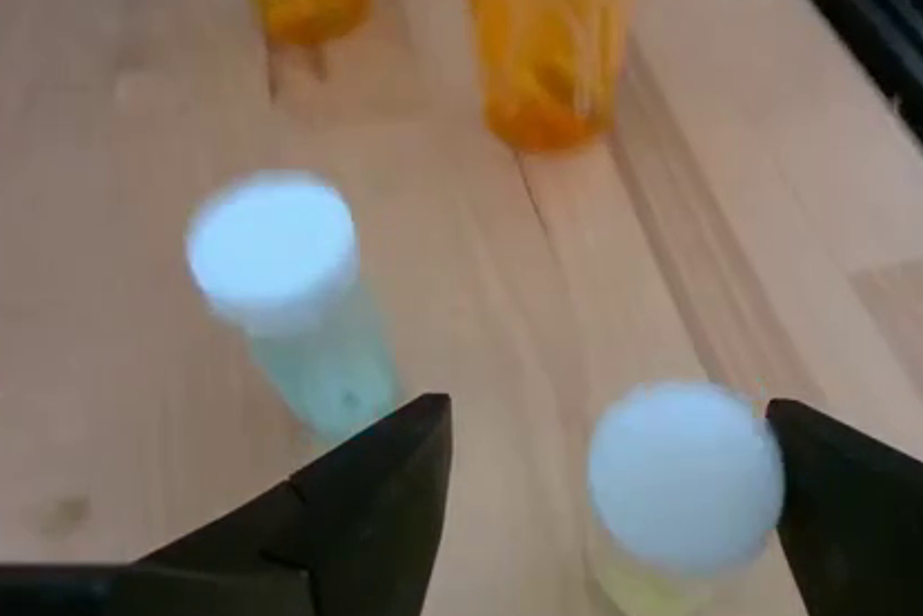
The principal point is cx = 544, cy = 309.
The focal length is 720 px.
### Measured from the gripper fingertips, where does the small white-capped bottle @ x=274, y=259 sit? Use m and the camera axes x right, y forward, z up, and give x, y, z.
[-0.053, 0.005, 0.027]

